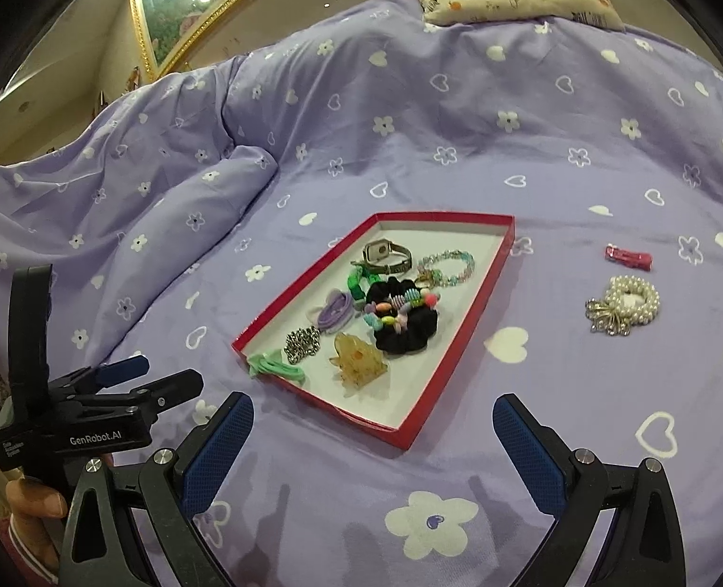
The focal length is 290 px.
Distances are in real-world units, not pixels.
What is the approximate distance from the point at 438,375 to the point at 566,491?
130mm

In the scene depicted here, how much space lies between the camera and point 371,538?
10.4 centimetres

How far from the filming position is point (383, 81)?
462 millimetres

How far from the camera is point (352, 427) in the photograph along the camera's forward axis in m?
0.19

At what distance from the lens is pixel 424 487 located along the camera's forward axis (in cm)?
12.6

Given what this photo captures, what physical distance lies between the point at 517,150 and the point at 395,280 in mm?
359

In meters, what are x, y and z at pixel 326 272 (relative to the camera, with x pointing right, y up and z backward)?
(-0.045, 0.027, -0.373)

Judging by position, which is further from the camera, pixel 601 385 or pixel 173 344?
pixel 173 344

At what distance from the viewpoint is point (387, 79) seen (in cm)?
45.8

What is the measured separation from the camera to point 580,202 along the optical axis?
0.982 ft

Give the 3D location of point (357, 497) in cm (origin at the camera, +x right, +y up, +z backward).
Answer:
(-0.3, -10.8, -12.7)

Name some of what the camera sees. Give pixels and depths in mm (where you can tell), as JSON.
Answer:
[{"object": "pearl bracelet", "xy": [624, 305]}, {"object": "pink hair clip", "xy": [627, 258]}, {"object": "patterned pillow", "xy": [520, 4]}, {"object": "red tray", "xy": [464, 339], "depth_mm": 209}]

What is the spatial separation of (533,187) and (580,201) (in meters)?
0.07

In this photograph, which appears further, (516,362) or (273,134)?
(273,134)

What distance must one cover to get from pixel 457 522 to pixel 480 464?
0.05m

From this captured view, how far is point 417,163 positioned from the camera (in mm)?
485

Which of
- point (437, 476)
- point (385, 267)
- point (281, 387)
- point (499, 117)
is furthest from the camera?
point (499, 117)

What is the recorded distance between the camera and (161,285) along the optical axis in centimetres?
50.8
